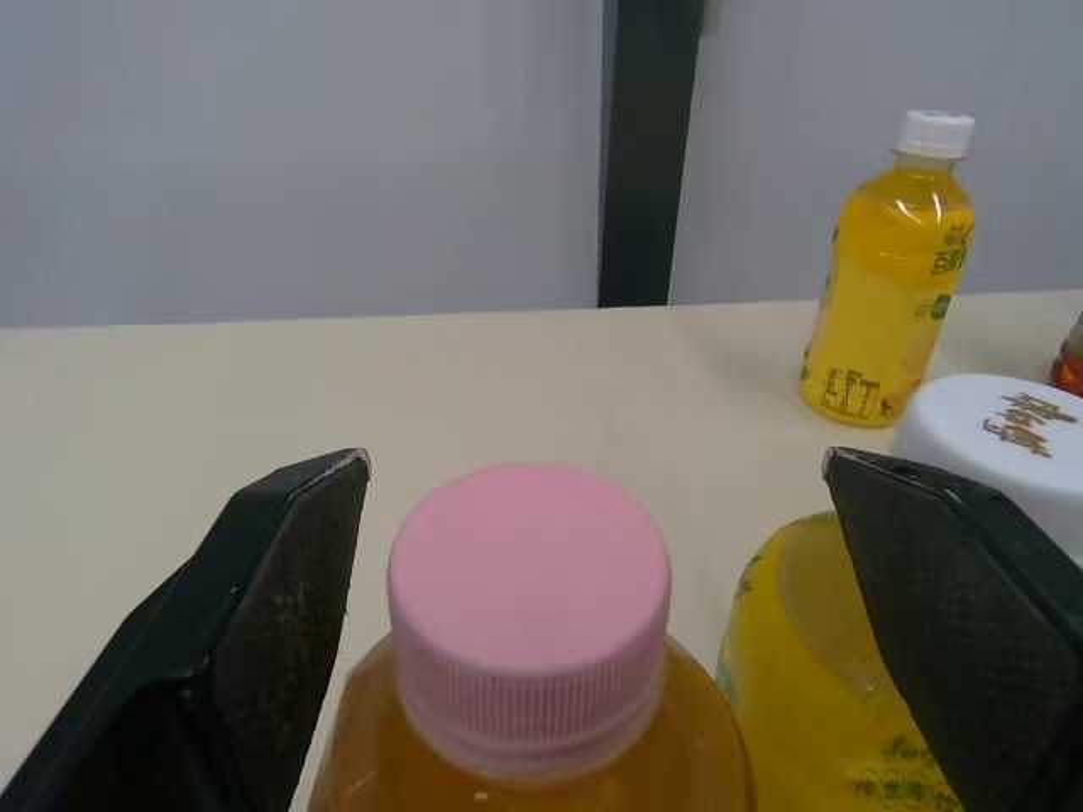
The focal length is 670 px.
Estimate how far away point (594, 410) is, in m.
0.378
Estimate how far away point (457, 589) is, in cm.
7.0
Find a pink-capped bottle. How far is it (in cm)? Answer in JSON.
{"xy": [528, 685], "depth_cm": 6.3}
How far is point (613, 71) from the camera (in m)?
0.517
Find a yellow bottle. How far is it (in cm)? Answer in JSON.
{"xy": [904, 229], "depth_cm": 30.7}
